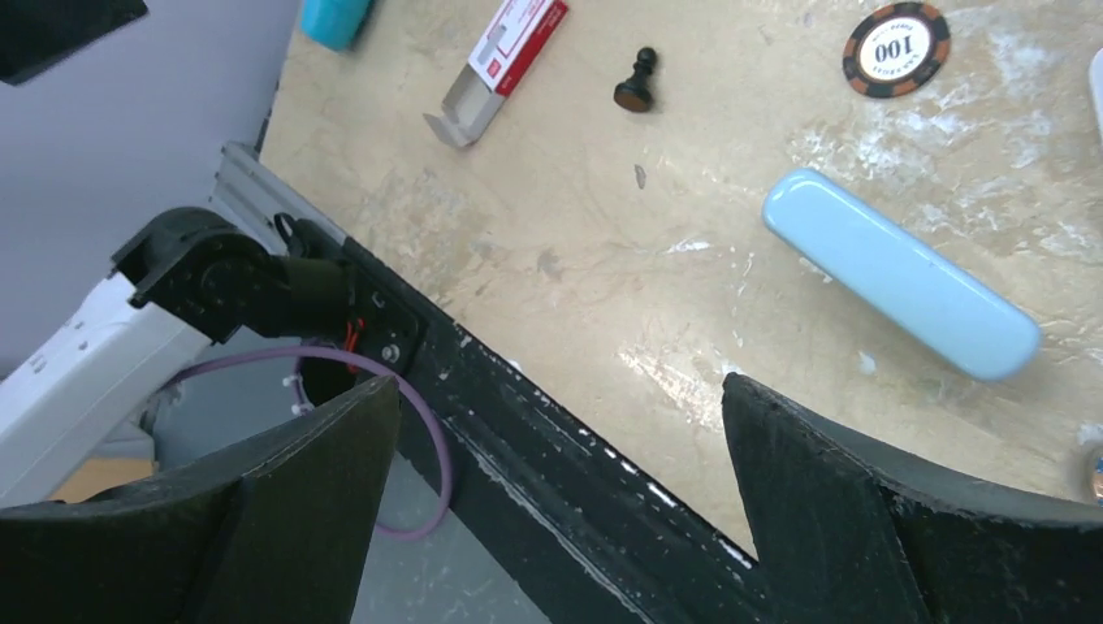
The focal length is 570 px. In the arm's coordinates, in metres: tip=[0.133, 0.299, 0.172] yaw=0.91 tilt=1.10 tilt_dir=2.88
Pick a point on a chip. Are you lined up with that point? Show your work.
Chip: at (898, 44)
Spot straight below the gripper: (757, 412)
Gap right in the picture ≈ 0.074 m
Gap up in the picture ≈ 0.155 m
Picture right, in the arm's axes = (cos(yaw), sin(yaw)) = (cos(0.91), sin(0.91)) = (0.614, 0.790)
Picture up, in the arm's axes = (-sin(yaw), cos(yaw)) = (-0.790, 0.614)
Move = gap right × picture right + gap up × picture up = 0.074 × (0.614, 0.790) + 0.155 × (-0.790, 0.614) = (-0.077, 0.154) m
Target = tip + move = (0.133, 0.299) + (-0.077, 0.154) = (0.056, 0.453) m
Length of the move = √((-0.077)² + 0.154²) = 0.172 m
Lined up (within 0.02 m)? 0.172 ≥ 0.02, so no
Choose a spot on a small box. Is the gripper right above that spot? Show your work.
Small box: at (465, 111)
Spot straight below the gripper: (757, 412)
Gap right in the picture ≈ -0.186 m
Gap up in the picture ≈ 0.208 m
Picture right, in the arm's axes = (cos(yaw), sin(yaw)) = (cos(0.91), sin(0.91)) = (0.614, 0.790)
Picture up, in the arm's axes = (-sin(yaw), cos(yaw)) = (-0.790, 0.614)
Move = gap right × picture right + gap up × picture up = -0.186 × (0.614, 0.790) + 0.208 × (-0.790, 0.614) = (-0.279, -0.019) m
Target = tip + move = (0.133, 0.299) + (-0.279, -0.019) = (-0.146, 0.280) m
Length of the move = √((-0.279)² + (-0.019)²) = 0.280 m
Lined up (within 0.02 m)? 0.280 ≥ 0.02, so no
